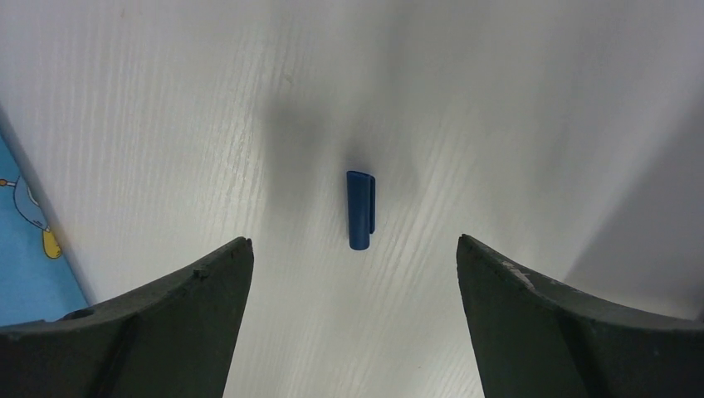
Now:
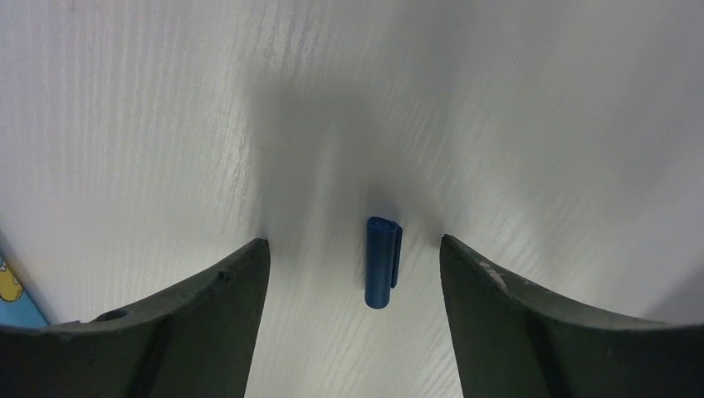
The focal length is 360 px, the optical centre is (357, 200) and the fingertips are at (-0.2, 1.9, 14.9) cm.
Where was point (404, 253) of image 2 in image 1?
[379, 202]
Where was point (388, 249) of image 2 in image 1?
[366, 198]
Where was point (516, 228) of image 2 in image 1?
[466, 178]
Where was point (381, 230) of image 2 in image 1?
[358, 179]
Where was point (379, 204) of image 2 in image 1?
[355, 160]
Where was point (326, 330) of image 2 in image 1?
[317, 273]
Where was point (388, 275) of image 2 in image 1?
[367, 218]
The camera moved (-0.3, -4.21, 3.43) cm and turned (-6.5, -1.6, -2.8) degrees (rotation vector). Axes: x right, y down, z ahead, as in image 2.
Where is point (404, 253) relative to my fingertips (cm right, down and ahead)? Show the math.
In image 1: (379, 202)
Lens distortion: small
Without the rotation = (379, 202) rotated by (6.5, 1.6, 2.8) degrees = (390, 162)
Disparity in y = 162 − 253 = -91 px
Pixels from centre = 162 − 200 = -38 px
Depth = (focal length × move down − pixels from centre × move ahead) / disparity = (360 × (-4.21) − (-38) × 3.43) / (-91) = (-1515.6 − (-130.34)) / (-91) = -1385.26 / (-91) = 15.2 cm
Right of the camera = (x − centre x) × depth / focal length = (404 − 357) × 15.2 / 360 = 2.0 cm
Down from the camera = (y − centre y) × depth / focal length = (253 − 200) × 15.2 / 360 = 2.2 cm
Offset = (right, down, depth) − fingertips = (2.0, 2.2, 15.2) − (-0.2, 1.9, 14.9) = (2.2, 0.3, 0.3) cm
Between the fingers? maybe
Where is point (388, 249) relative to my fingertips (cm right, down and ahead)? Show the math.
In image 1: (366, 198)
Lens distortion: small
Without the rotation = (366, 198) rotated by (6.5, 1.6, 2.8) degrees = (377, 158)
Disparity in y = 158 − 249 = -91 px
Pixels from centre = 158 − 200 = -42 px
Depth = (focal length × move down − pixels from centre × move ahead) / disparity = (360 × (-4.21) − (-42) × 3.43) / (-91) = (-1515.6 − (-144.06)) / (-91) = -1371.54 / (-91) = 15.1 cm
Right of the camera = (x − centre x) × depth / focal length = (388 − 357) × 15.1 / 360 = 1.3 cm
Down from the camera = (y − centre y) × depth / focal length = (249 − 200) × 15.1 / 360 = 2.1 cm
Offset = (right, down, depth) − fingertips = (1.3, 2.1, 15.1) − (-0.2, 1.9, 14.9) = (1.5, 0.2, 0.2) cm
Between the fingers? yes
